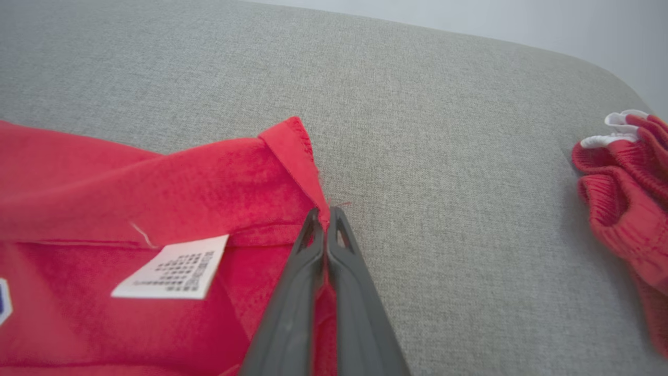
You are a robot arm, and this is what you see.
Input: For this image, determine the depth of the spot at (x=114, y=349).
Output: Approx. 8.8 centimeters.
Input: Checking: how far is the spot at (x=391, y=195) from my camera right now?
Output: Approx. 13.5 centimeters.
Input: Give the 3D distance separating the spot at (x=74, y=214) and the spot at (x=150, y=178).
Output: Approx. 3.6 centimeters.
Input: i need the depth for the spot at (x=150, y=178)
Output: Approx. 9.2 centimeters.
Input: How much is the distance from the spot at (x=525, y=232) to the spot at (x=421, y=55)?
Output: Approx. 16.4 centimeters.
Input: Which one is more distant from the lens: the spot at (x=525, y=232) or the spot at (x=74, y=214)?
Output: The spot at (x=525, y=232).
